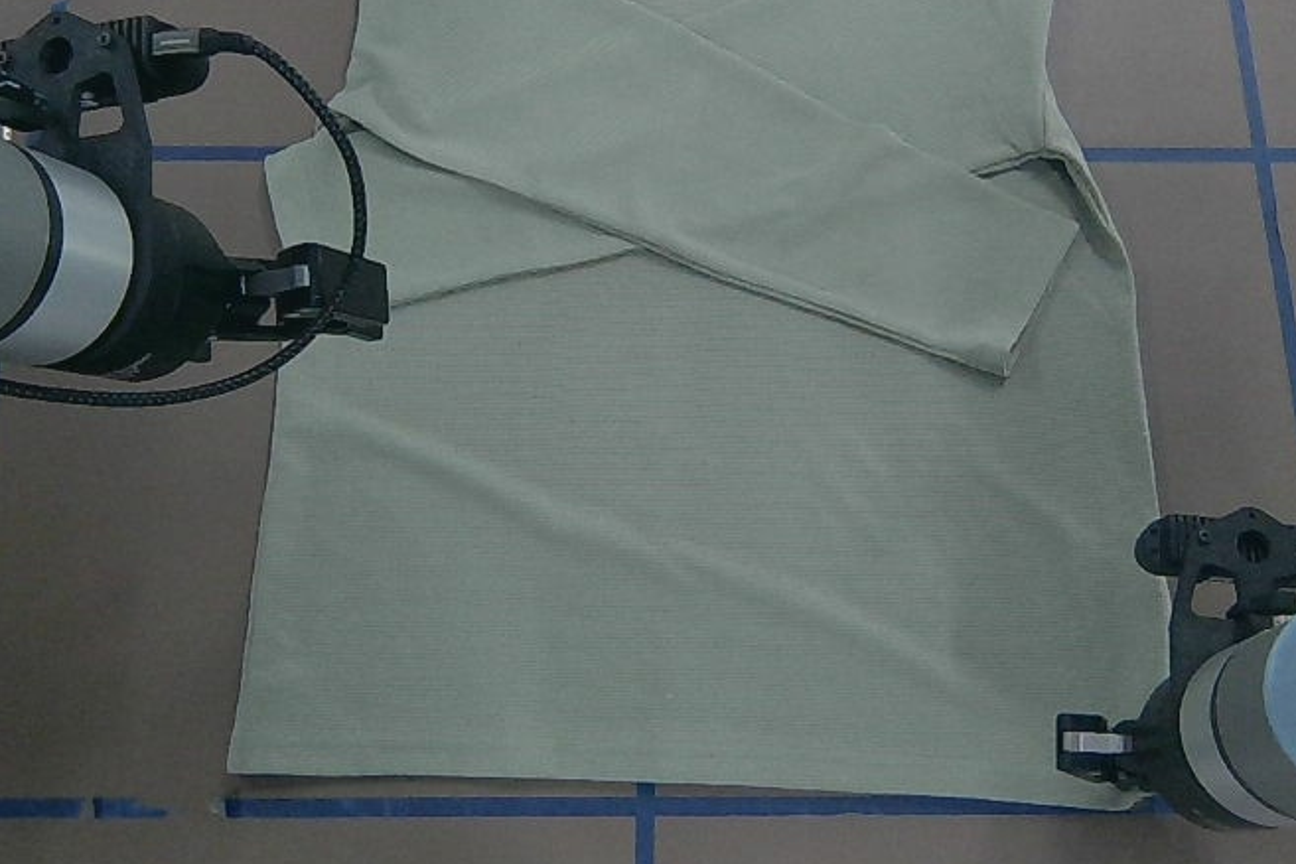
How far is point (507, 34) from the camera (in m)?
0.926
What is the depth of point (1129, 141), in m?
0.903
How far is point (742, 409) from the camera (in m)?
0.832
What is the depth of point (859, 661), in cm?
78.4
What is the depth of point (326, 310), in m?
0.572
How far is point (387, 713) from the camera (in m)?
0.770
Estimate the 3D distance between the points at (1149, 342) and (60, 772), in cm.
68.0
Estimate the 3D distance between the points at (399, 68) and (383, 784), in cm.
44.3
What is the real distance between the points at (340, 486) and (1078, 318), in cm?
46.2
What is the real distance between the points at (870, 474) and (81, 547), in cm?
46.4
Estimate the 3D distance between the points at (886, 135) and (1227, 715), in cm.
45.8
